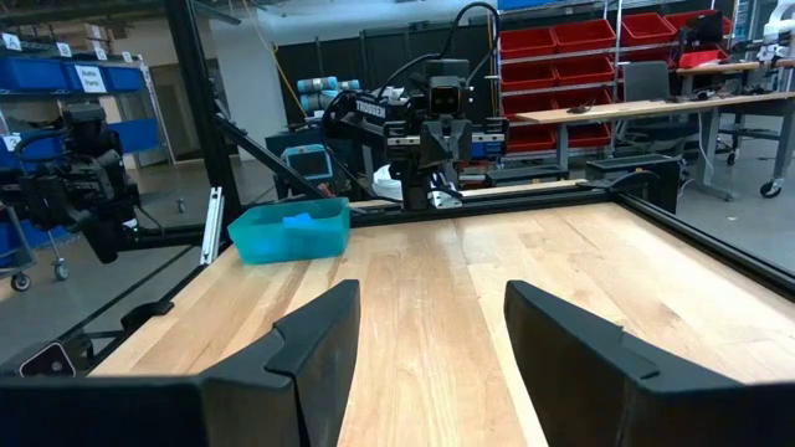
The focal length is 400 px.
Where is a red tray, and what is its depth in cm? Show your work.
Position in the image: (580, 36)
Endpoints: (555, 40), (613, 32)
Apparent span = sqrt((613 - 555)^2 + (40 - 32)^2) = 59 px
Physical span ≈ 56.4 cm
Distance = focal length * physical span / apparent span = 400 * 56.4 / 59 = 382.4 cm
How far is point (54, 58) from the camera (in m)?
3.05
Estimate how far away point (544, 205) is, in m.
0.76
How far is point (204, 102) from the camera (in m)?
0.70
